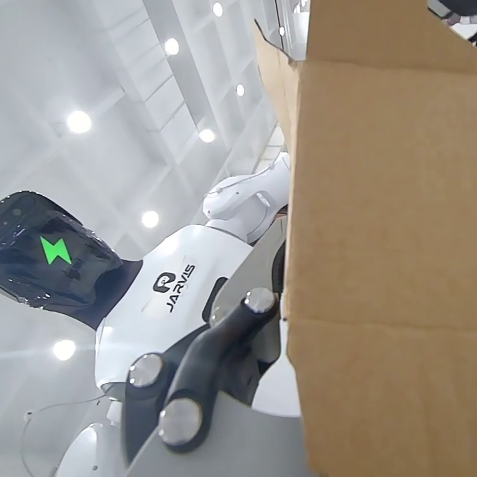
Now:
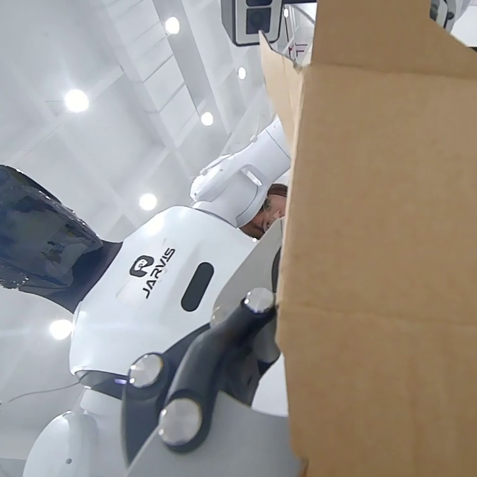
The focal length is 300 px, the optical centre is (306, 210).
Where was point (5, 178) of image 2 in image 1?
[32, 204]
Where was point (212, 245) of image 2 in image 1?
[228, 261]
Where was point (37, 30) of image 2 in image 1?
[40, 54]
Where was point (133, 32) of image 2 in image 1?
[133, 54]
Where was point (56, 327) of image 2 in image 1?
[60, 347]
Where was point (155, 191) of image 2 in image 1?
[157, 208]
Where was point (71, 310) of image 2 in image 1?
[93, 327]
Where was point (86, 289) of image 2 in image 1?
[110, 306]
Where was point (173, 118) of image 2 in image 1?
[174, 136]
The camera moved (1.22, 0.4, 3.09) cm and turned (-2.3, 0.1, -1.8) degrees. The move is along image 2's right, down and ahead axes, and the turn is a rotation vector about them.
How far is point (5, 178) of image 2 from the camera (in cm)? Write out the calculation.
In image 1: (32, 204)
Lens distortion: too large to triangulate
Depth by eye ≈ 42.7 cm
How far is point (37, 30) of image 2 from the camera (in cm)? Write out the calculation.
In image 1: (40, 54)
Lens distortion: too large to triangulate
Depth by eye ≈ 332.7 cm
